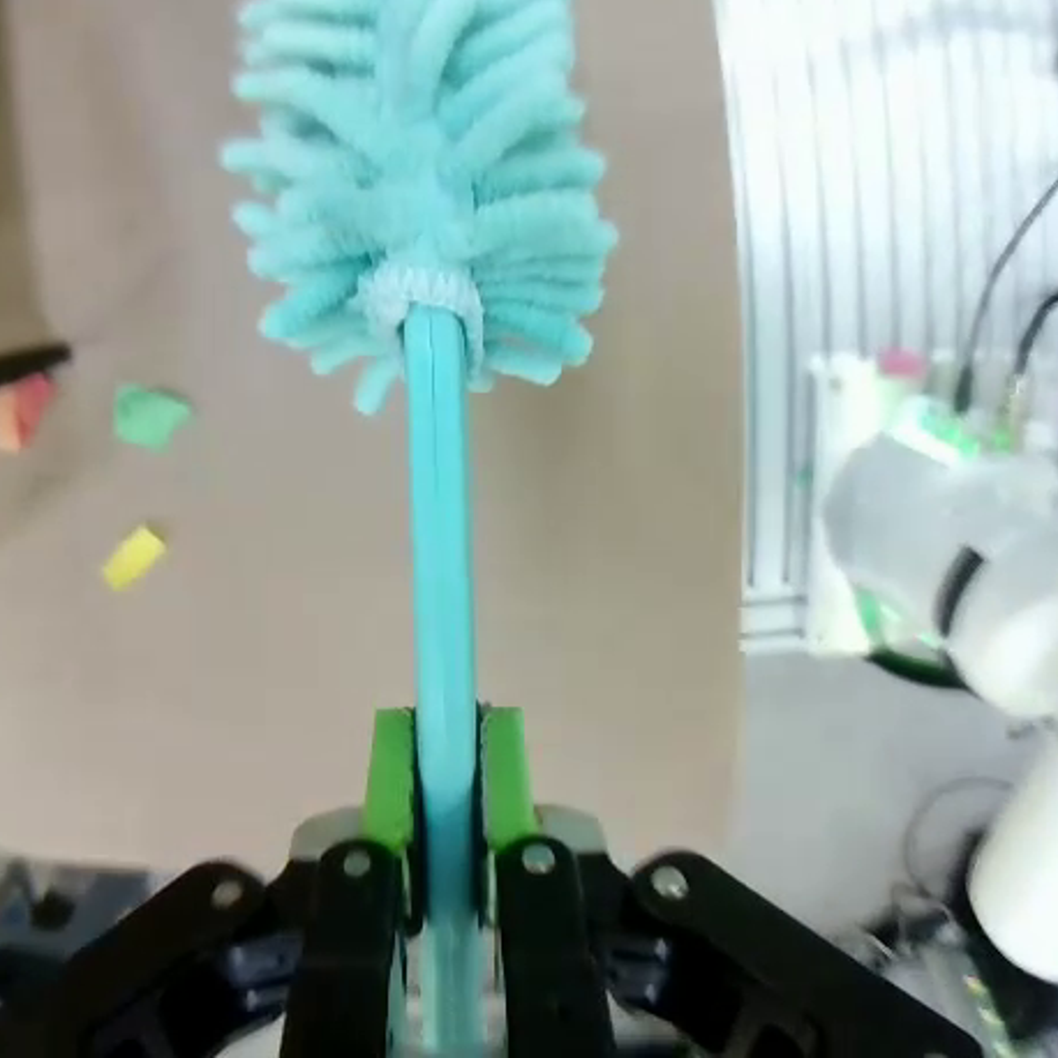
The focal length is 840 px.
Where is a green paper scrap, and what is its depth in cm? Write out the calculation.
Position in the image: (148, 412)
Opposite edges: (145, 447), (158, 388)
Apparent span = sqrt((158 - 145)^2 + (447 - 388)^2) = 60 px
Real span: about 3.6 cm
Distance from the camera = focal length * real span / apparent span = 840 * 3.6 / 60 = 50.4 cm
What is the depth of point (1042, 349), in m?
0.536
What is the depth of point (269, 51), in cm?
13.5
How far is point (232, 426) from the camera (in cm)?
47.9
